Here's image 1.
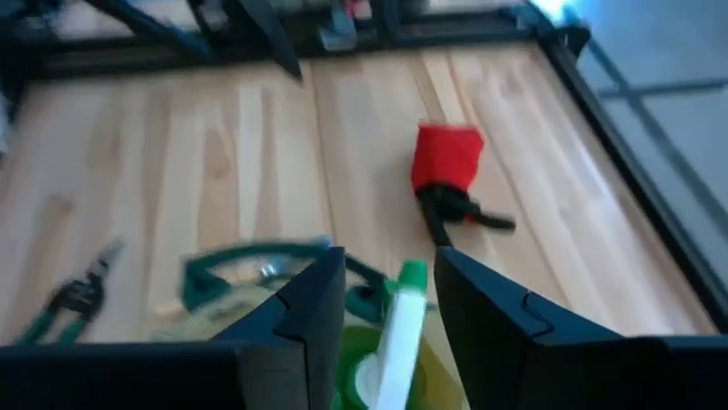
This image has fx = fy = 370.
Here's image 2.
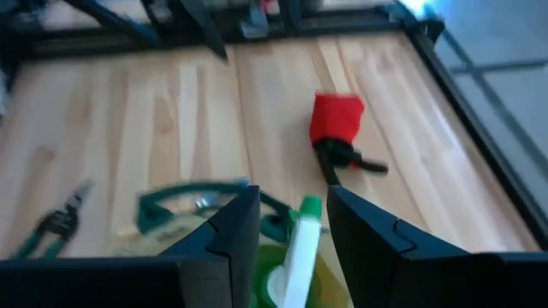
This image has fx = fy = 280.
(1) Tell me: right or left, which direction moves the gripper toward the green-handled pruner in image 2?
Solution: Left
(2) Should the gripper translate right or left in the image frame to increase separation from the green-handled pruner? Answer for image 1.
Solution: Right
